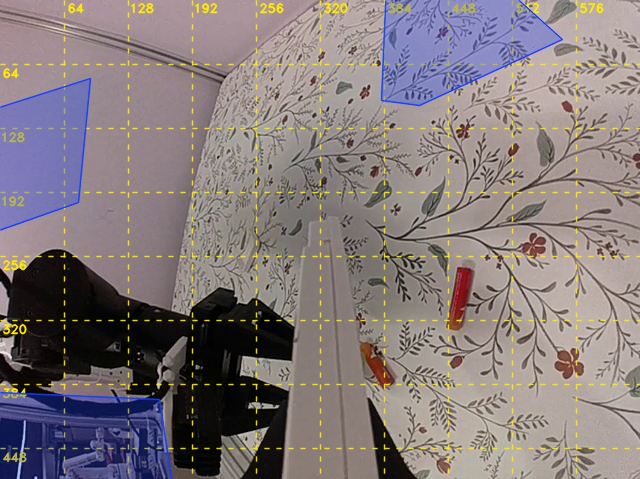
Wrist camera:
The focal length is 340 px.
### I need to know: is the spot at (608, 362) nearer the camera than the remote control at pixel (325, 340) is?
No

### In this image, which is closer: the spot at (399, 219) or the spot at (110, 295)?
The spot at (110, 295)

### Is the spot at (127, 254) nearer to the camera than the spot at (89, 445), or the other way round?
The spot at (127, 254)

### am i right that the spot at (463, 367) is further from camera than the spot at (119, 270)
No

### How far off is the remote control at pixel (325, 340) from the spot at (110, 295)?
7.5in

